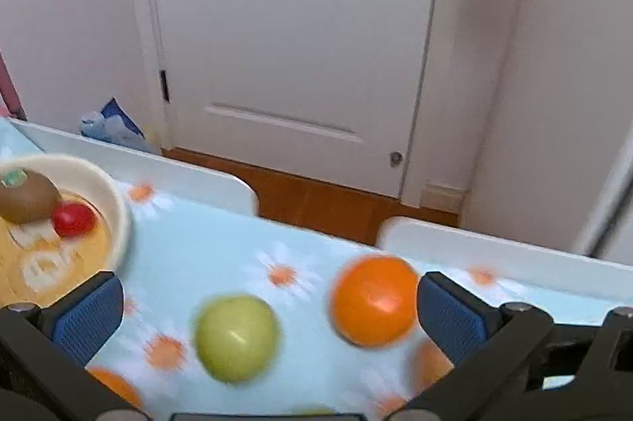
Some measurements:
**A person faces the camera. To push the large orange near (x=375, y=301) toward the green apple near (x=237, y=338), which way should they slide it, their left or right? Return JSON.**
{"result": "right"}

**Which of the green apple near (x=237, y=338) or the large orange near (x=375, y=301) does not have the other one to its right, from the camera's view? Return JSON.**
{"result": "the large orange"}

